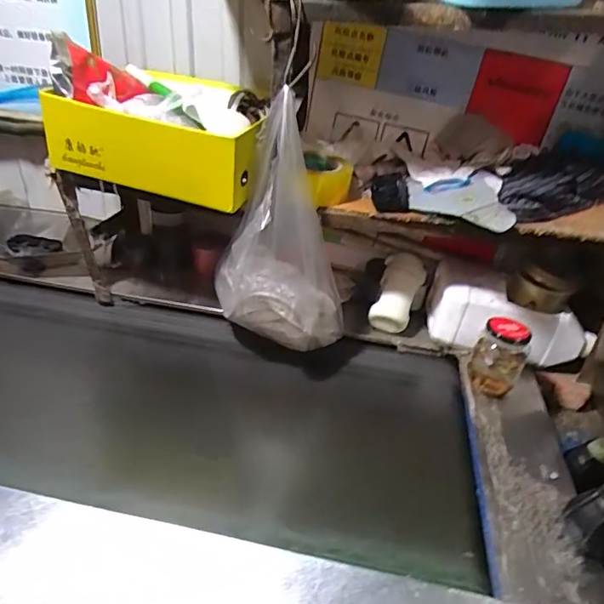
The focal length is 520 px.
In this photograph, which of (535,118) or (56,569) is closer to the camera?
(56,569)

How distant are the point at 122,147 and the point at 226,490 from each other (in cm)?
56.3

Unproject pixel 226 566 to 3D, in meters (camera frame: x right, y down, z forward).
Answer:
(-0.080, 0.283, 0.551)

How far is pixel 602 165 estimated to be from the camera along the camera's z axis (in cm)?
86.1

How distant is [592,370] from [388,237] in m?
0.455

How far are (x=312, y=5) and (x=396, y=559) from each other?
0.726m

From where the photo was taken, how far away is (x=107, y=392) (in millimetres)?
875

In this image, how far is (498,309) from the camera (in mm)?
934

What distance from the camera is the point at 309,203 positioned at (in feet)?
2.720

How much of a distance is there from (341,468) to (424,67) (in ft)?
2.402

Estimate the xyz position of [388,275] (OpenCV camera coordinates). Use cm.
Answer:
(17.5, -5.4, 104.4)

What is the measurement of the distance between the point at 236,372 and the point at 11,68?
2.421 feet

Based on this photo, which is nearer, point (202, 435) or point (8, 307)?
point (202, 435)

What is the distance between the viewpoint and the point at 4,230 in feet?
3.878

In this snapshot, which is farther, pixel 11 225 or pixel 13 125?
pixel 11 225

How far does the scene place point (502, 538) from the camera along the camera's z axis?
62.0 centimetres

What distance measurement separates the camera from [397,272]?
104.6cm

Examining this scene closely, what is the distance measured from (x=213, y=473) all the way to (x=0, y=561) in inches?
14.14

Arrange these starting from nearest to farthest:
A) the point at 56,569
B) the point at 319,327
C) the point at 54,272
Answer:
the point at 56,569 → the point at 319,327 → the point at 54,272

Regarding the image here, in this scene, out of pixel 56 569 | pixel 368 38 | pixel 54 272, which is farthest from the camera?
pixel 54 272

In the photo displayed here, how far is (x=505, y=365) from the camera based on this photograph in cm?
83.9

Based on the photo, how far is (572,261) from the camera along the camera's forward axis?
3.374 ft

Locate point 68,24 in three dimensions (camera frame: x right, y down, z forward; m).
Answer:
(-0.411, -0.489, 0.909)
